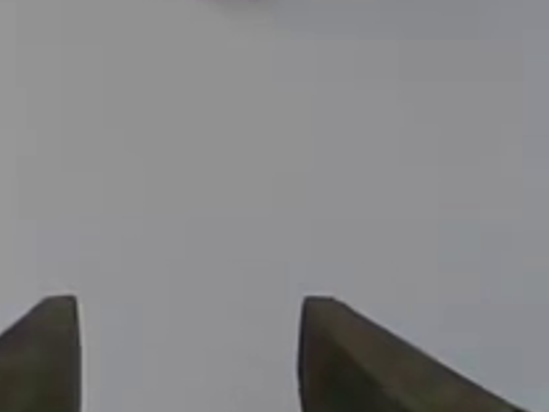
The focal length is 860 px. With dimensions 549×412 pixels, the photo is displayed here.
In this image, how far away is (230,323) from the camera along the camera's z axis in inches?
9.27

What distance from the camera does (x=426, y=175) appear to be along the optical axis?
0.233 metres

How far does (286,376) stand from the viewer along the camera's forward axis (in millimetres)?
230

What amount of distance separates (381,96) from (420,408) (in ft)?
0.552

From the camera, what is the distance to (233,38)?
0.823 feet

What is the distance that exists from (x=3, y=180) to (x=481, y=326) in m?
0.144

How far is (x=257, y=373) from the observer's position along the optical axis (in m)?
0.231

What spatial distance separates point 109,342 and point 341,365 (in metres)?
0.162

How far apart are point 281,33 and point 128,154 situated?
5.6cm

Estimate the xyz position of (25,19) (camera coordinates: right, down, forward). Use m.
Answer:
(-0.081, -0.061, 0.268)

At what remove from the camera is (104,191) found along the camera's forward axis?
0.822 ft

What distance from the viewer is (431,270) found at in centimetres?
22.8

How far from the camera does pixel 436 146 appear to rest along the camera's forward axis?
0.766 feet

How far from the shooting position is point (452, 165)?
23.2cm

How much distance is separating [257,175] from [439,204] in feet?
0.159

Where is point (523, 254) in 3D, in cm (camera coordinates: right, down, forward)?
(5.9, 1.2, 22.4)

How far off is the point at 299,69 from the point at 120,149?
0.057 m

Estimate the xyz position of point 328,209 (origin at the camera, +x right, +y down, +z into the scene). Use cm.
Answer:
(1.3, 0.1, 23.6)
